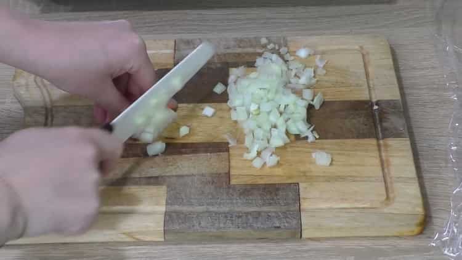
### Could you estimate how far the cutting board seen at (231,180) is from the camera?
about 70.6 cm

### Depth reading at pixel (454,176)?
about 73.3 cm

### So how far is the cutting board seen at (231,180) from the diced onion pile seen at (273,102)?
about 9.5 cm

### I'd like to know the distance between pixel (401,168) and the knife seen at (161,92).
about 23.5 cm

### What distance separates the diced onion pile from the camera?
about 75.1 cm

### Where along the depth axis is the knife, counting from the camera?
about 70.9 cm

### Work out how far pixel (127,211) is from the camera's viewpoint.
about 68.9 cm

